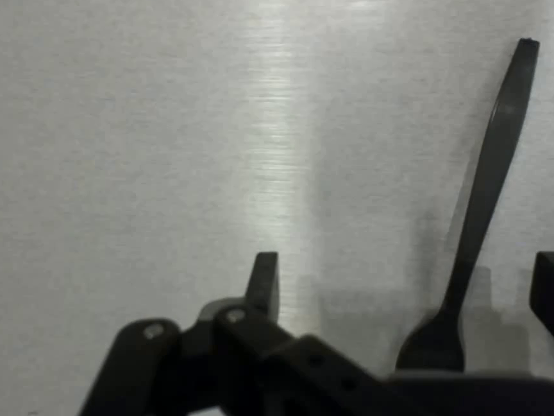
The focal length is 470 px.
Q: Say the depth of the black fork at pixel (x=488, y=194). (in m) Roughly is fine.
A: 0.18m
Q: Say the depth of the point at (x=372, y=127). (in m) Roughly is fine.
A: 0.19m
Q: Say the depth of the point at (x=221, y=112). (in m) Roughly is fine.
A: 0.21m
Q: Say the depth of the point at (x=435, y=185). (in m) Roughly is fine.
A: 0.19m
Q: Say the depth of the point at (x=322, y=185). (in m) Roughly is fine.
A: 0.20m
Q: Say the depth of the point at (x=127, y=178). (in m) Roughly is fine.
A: 0.22m
